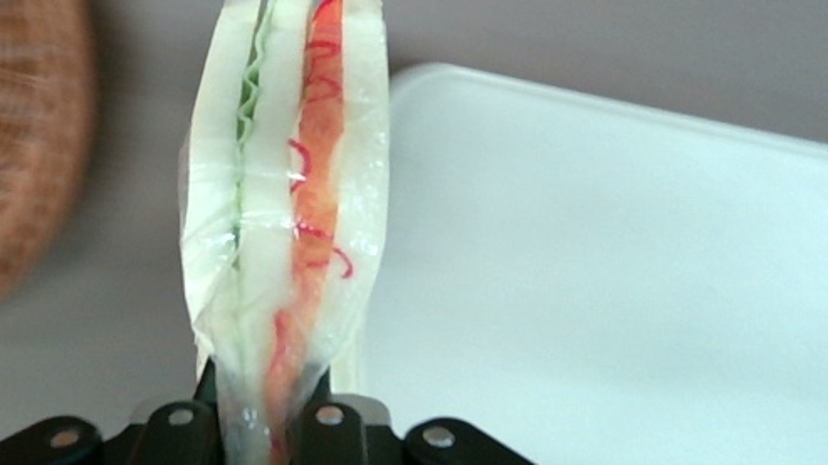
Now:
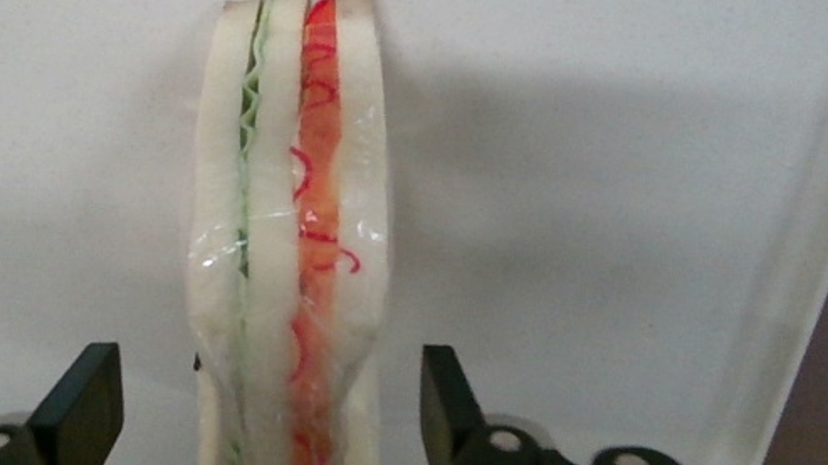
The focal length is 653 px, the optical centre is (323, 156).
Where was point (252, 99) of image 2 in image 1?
moved
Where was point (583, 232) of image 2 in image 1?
out of view
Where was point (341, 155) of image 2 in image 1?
moved
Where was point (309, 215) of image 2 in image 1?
moved
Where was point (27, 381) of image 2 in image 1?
hidden
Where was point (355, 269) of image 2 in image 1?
moved
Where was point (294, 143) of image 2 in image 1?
moved
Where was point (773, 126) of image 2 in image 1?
out of view
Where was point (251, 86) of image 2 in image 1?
moved
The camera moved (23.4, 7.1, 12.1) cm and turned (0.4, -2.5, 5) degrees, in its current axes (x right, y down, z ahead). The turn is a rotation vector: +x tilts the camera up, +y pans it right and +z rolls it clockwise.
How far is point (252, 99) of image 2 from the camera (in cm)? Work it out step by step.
Match in image 1: it moved, so can't triangulate
Depth ~ 15.9 cm
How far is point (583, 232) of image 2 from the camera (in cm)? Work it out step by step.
Match in image 1: out of view, so can't triangulate
Depth ~ 21.9 cm
